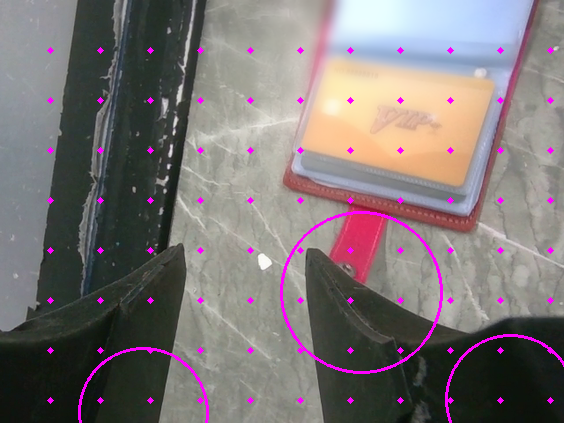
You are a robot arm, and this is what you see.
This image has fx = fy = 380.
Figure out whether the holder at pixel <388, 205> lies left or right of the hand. Right
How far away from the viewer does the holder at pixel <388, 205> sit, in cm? 20.7 centimetres
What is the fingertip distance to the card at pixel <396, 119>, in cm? 11.4 centimetres
